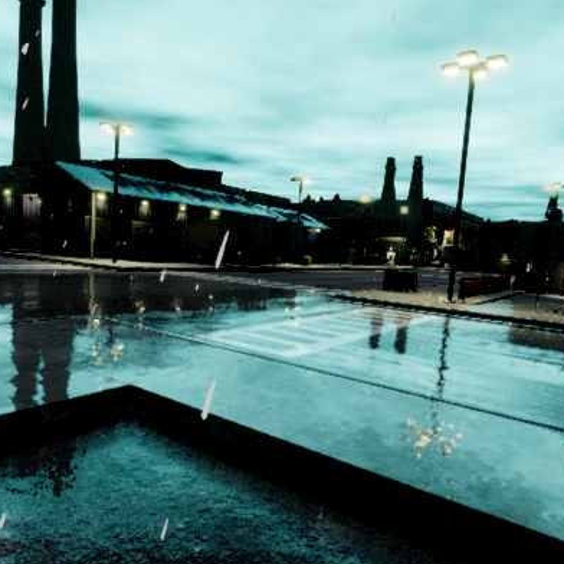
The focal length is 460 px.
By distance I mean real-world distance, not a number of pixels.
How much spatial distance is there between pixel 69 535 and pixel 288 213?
240 feet

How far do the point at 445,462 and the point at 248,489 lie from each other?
75.7 inches

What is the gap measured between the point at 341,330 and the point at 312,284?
1661 cm

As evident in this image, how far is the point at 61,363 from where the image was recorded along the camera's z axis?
270 inches

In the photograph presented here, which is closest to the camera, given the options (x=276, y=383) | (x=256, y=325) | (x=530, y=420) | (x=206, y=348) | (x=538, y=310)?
(x=530, y=420)

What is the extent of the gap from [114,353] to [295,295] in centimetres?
1433

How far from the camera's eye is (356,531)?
3910 mm

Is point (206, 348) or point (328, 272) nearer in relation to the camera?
point (206, 348)

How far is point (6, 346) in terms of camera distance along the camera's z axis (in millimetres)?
7686

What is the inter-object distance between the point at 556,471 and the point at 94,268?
30.5 metres

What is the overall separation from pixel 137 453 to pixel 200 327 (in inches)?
272

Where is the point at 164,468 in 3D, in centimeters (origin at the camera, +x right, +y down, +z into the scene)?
(-124, 198, 481)

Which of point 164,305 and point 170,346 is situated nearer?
point 170,346

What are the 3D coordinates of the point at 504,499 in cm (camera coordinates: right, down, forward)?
(182, 179, 370)

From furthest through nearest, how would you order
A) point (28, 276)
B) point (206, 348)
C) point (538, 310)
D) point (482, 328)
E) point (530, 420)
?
1. point (28, 276)
2. point (538, 310)
3. point (482, 328)
4. point (206, 348)
5. point (530, 420)

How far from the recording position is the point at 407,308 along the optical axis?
1846cm

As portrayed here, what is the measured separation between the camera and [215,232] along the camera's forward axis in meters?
39.6

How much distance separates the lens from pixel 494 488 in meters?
3.88

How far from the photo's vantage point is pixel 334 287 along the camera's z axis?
28243 millimetres

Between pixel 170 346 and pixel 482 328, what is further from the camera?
pixel 482 328

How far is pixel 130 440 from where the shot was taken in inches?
213

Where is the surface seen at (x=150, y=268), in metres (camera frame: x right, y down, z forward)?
(-8.97, -0.86, 31.47)

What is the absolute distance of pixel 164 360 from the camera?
7405 millimetres
